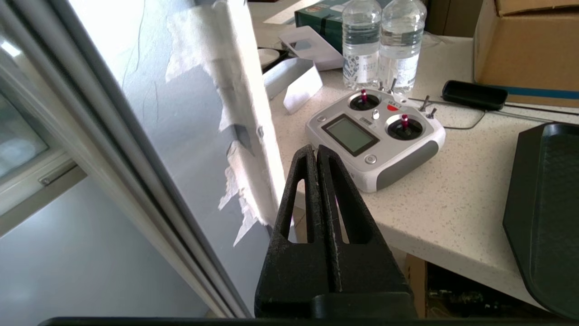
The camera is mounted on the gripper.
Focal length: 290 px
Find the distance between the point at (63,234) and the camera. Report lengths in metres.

0.617 metres.

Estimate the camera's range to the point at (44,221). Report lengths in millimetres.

581 millimetres.

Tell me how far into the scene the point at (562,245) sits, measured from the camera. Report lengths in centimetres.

29.4 centimetres.

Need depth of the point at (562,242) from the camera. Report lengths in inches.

11.7 inches.

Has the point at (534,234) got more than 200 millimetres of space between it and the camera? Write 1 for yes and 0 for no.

1

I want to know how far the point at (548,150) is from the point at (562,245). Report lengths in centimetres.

14.7 centimetres.

